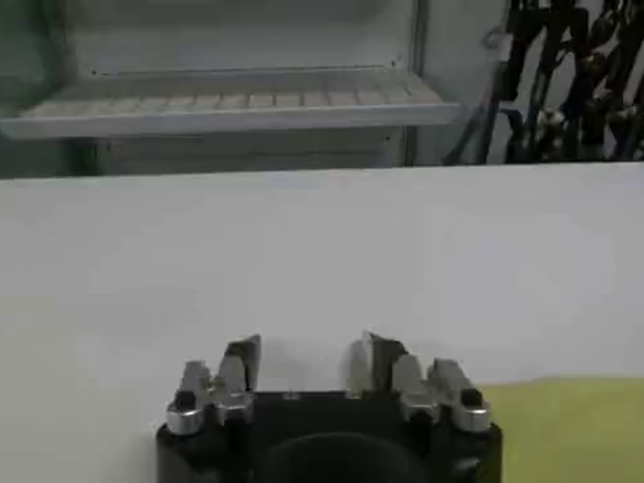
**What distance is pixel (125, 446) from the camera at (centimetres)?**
I'd say 17.7 centimetres.

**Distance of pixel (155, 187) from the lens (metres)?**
It's roughly 0.386 metres from the lens.

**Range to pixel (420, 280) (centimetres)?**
It's roughly 27.5 centimetres from the lens.

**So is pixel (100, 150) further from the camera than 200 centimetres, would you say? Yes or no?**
no

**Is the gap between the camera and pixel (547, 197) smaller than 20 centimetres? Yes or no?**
no

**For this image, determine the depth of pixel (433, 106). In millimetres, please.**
820 millimetres from the camera.

